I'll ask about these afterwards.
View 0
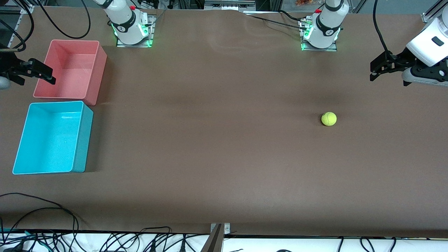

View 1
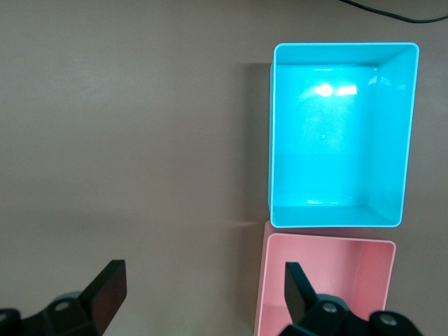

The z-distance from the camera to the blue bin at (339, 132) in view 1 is 54 cm.
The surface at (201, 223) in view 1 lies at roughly 56 cm from the camera.
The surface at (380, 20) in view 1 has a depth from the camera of 50 cm.
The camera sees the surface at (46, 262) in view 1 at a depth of 58 cm.
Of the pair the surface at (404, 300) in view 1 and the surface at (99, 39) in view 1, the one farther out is the surface at (404, 300) in view 1.
